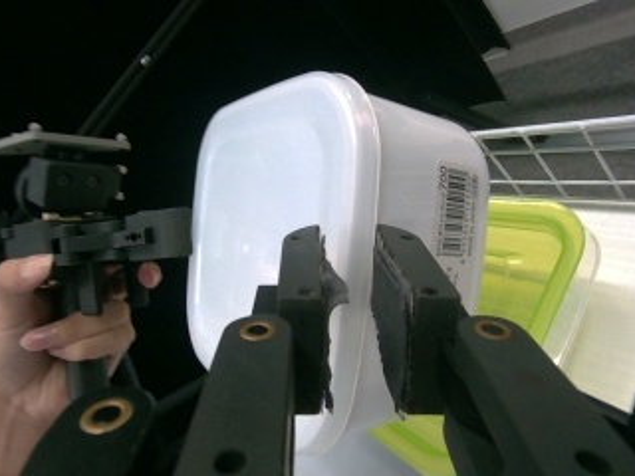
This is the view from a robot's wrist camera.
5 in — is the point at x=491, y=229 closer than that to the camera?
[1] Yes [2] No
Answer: 2
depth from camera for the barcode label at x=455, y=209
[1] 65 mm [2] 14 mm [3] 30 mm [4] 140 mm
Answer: 4
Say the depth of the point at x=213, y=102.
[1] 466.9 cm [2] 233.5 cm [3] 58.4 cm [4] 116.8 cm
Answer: 4
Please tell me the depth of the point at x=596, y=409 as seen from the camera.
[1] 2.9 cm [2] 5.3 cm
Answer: 2
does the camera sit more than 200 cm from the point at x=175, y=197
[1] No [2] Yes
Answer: 1
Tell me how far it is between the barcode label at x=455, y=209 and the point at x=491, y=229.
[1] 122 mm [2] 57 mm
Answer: 2
